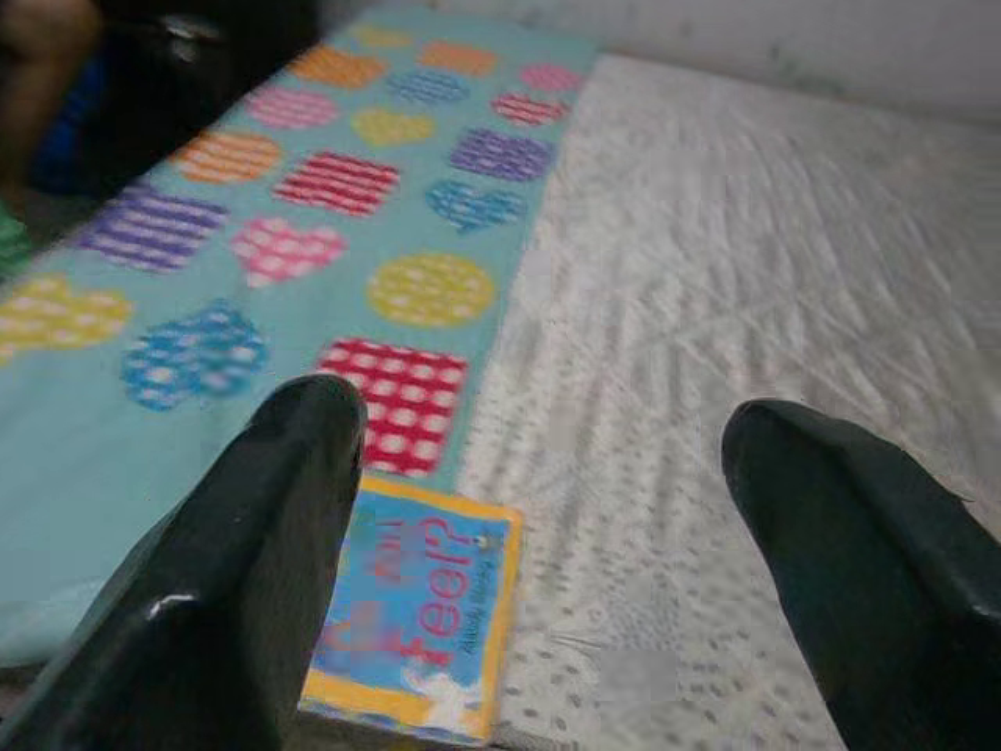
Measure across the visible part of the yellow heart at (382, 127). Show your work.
Physical size ≈ 11.6 cm
Edges: (354, 127), (434, 127)
Apparent size = 434 - 354 = 80 px
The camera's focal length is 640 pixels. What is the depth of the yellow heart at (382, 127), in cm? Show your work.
Distance from the camera = focal length · physical size / apparent size = 640 · 11.6 / 80 = 92.8 cm
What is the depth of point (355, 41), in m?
1.139
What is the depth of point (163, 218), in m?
0.703
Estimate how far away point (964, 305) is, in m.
0.768
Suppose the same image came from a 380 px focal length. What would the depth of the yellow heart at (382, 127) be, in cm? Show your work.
Distance from the camera = focal length · physical size / apparent size = 380 · 11.6 / 80 = 55.1 cm
